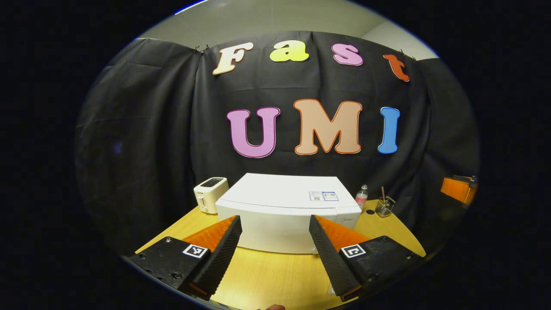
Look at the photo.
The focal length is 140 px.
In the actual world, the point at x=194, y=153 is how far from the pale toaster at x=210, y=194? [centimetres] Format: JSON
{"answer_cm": 38.7}

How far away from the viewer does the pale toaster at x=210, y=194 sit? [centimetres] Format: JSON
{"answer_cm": 59.4}

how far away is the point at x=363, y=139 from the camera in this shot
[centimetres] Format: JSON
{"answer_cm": 57.3}

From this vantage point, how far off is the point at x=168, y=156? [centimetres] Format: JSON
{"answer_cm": 64.3}

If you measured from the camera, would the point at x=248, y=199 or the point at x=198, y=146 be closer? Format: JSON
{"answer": "point at x=248, y=199"}

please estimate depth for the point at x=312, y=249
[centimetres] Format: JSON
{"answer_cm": 31.4}

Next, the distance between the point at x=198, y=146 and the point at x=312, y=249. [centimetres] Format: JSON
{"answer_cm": 87.7}

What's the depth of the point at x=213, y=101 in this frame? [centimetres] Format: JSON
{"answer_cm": 76.2}

